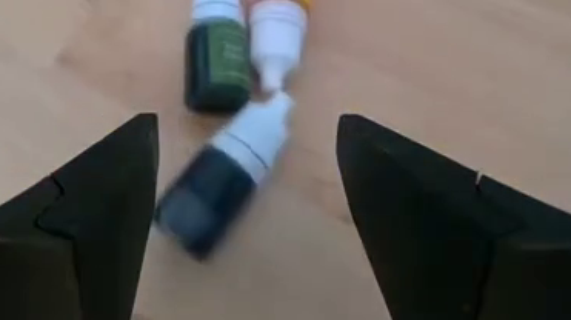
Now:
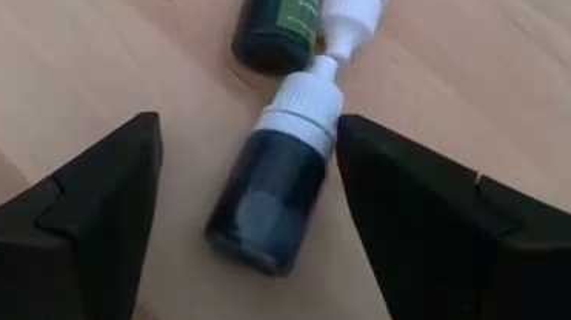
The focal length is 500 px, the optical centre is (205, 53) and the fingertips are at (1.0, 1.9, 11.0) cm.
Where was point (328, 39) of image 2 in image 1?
[261, 74]
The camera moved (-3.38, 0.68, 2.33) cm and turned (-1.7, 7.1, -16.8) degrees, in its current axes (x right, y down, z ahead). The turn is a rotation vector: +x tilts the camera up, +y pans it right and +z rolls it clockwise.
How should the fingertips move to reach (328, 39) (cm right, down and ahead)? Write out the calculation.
Match in image 1: (261, 74)
Lens distortion: small
Corrected for the turn = (261, 74) rotated by (1.7, -7.1, 16.8) degrees = (193, 65)
Disparity in x = 193 - 328 = -135 px
Pixels from centre = 193 - 205 = -12 px
Depth = (focal length · move right - pixels from centre · move ahead) / disparity = (500 · (-3.38) - (-12) · 2.33) / (-135) = (-1690 - (-27.96)) / (-135) = -1662.04 / (-135) = 12.3 cm
Right of the camera = (x - centre x) · depth / focal length = (328 - 205) · 12.3 / 500 = 3.0 cm
Down from the camera = (y - centre y) · depth / focal length = (39 - 53) · 12.3 / 500 = -0.3 cm
Offset = (right, down, depth) - fingertips = (3.0, -0.3, 12.3) - (1.0, 1.9, 11.0) = (2.0, -2.2, 1.3) cm
Between the fingers? no
